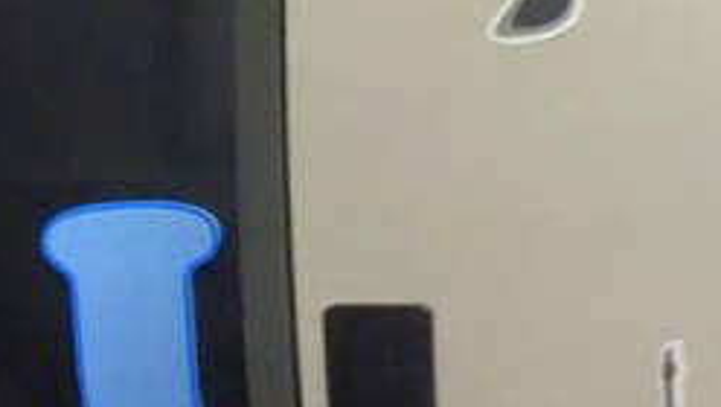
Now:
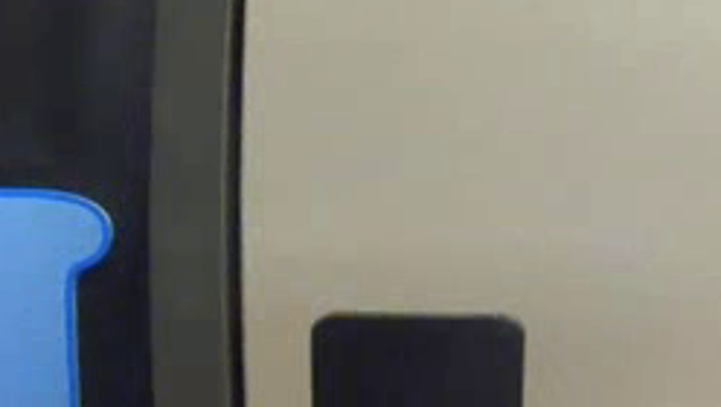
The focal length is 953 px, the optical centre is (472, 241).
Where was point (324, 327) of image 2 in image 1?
[329, 316]
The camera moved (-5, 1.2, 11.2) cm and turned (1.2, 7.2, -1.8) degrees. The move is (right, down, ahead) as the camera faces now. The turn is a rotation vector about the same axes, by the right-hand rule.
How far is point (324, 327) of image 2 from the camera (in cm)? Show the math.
In image 1: (329, 316)
Lens distortion: too large to triangulate
Depth: about 16.4 cm
